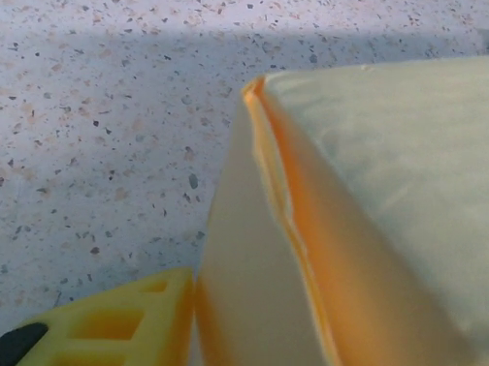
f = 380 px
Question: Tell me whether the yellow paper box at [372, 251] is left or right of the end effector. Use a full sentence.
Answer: The side of the gripper that the yellow paper box is on is the right.

